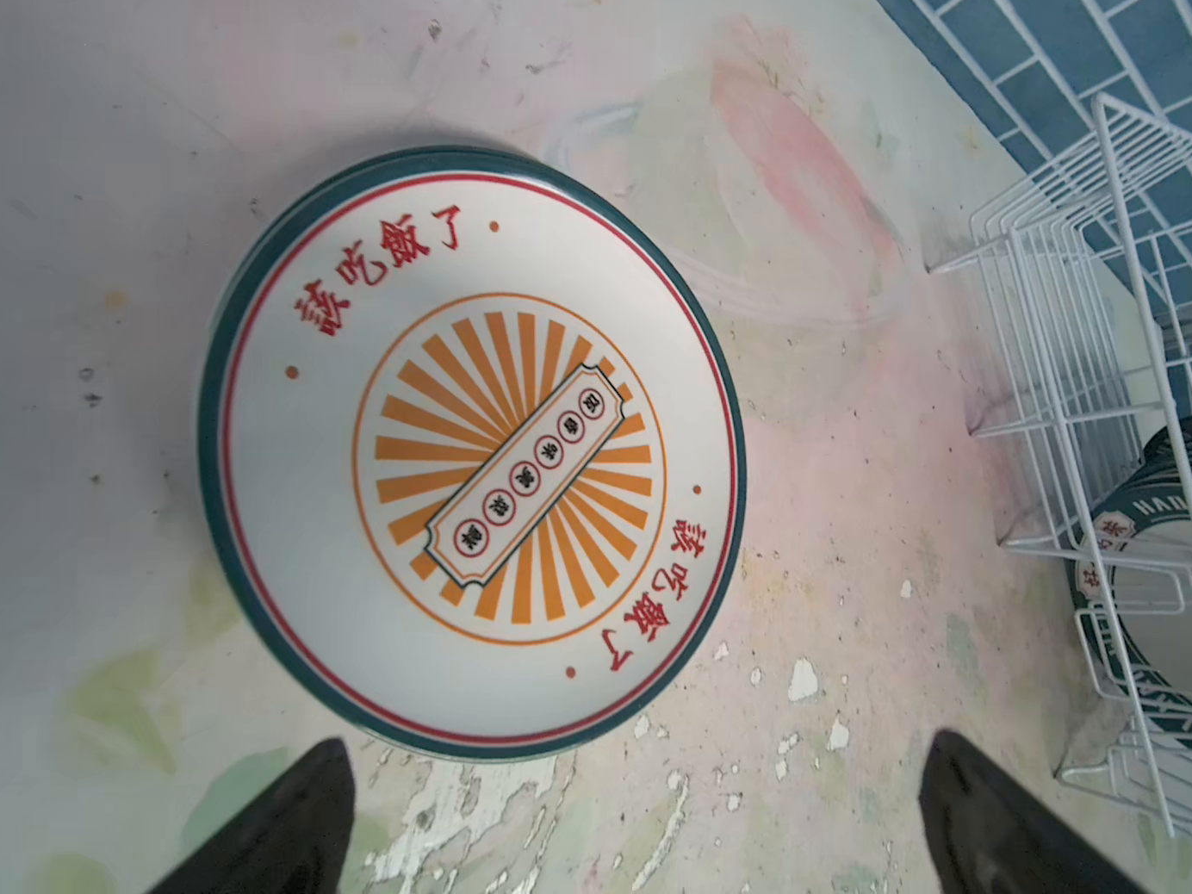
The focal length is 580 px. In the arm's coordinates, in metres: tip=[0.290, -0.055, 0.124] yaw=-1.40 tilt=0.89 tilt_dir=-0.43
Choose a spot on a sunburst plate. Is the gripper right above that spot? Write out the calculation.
Sunburst plate: at (474, 451)
Where the gripper would land: (445, 679)
Error right in the image ≈ 0.007 m
Error up in the image ≈ 0.064 m
Image right, in the arm's axes = (cos(yaw), sin(yaw)) = (cos(-1.40), sin(-1.40)) = (0.170, -0.985)
Image up, in the arm's axes = (-sin(yaw), cos(yaw)) = (0.985, 0.170)
Move = error right × image right + error up × image up = 0.007 × (0.170, -0.985) + 0.064 × (0.985, 0.170) = (0.064, 0.004) m
Goal = tip + move = (0.290, -0.055) + (0.064, 0.004) = (0.354, -0.051) m
Length of the move = √(0.064² + 0.004²) = 0.064 m
Lined up (within 0.02 m)? 0.064 ≥ 0.02, so no
